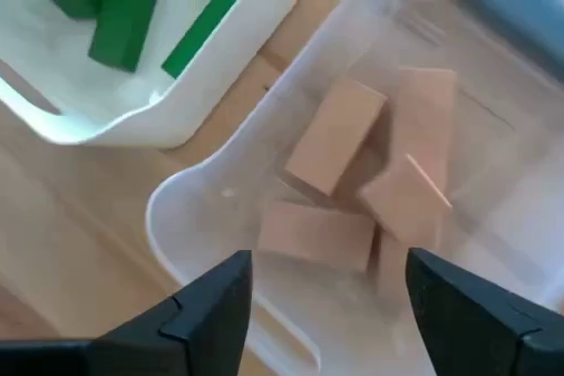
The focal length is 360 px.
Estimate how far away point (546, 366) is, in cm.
5.4
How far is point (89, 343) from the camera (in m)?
0.036
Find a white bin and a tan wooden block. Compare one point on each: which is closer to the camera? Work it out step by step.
White bin: pixel (20, 60), depth ≈ 24.2 cm
Tan wooden block: pixel (407, 202), depth ≈ 16.0 cm
Depths: 16.0 < 24.2
Answer: tan wooden block
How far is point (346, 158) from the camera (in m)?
0.196
